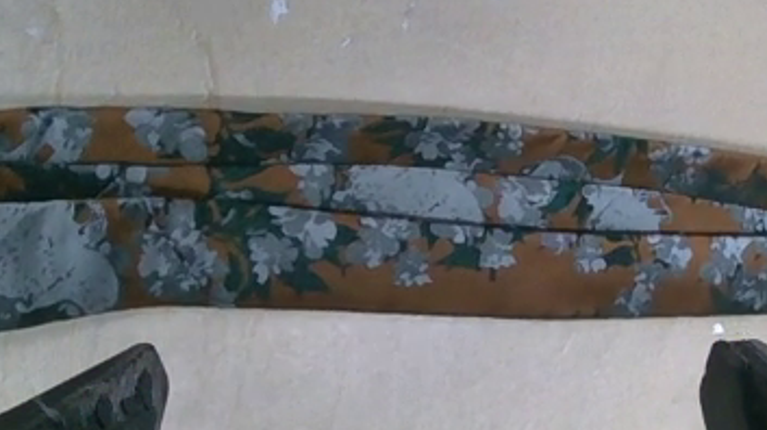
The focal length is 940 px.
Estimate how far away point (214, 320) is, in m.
0.277
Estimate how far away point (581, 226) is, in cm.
32.3
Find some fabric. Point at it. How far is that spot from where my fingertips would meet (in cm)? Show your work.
Where the fingertips would meet: at (451, 362), depth ≈ 14.8 cm
Fabric: at (16, 218), depth ≈ 21.4 cm
Forward = object depth − fingertip depth = 21.4 − 14.8 = 6.6 cm
Right of the fingertips ≈ -10.4 cm
Down from the fingertips ≈ -2.2 cm
Distance = √(forward² + right² + down²) = √(6.6² + (-10.4)² + (-2.2)²) = 12.5 cm
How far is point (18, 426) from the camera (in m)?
0.107
